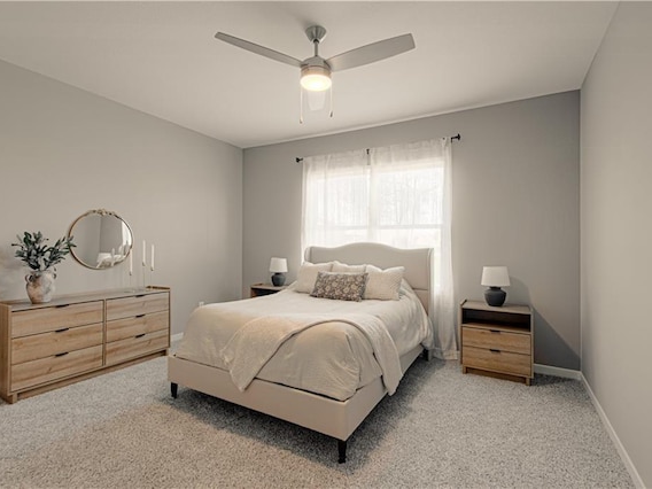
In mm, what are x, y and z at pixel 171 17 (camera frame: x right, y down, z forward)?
(-1062, -1560, 2672)

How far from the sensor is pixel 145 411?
2869 millimetres

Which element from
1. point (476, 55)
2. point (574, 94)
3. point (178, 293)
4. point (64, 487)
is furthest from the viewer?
point (178, 293)

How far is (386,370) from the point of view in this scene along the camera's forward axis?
272 cm

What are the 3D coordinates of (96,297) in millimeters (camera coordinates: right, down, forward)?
(-2102, 491, 3564)

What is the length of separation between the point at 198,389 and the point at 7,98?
9.53ft

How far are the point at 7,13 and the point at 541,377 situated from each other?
5.13 m

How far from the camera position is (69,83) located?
3.64m

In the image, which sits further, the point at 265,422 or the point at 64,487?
the point at 265,422

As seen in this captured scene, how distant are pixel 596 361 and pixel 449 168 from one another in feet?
7.38

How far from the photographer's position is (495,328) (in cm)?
352

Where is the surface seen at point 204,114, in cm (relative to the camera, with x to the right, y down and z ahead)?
(-138, -149, 443)

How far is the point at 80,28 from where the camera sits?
2.79 m

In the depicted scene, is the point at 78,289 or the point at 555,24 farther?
the point at 78,289

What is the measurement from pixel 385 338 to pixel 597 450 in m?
1.45

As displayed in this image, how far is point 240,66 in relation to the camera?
3313 millimetres

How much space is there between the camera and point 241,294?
5.83 m

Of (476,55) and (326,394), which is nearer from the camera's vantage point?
(326,394)

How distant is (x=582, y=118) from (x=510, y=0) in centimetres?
162

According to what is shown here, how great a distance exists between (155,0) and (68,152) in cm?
193

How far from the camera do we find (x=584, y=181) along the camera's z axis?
11.2 ft

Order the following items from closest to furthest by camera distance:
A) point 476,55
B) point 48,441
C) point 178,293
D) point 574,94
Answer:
point 48,441, point 476,55, point 574,94, point 178,293

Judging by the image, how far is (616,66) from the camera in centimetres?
252
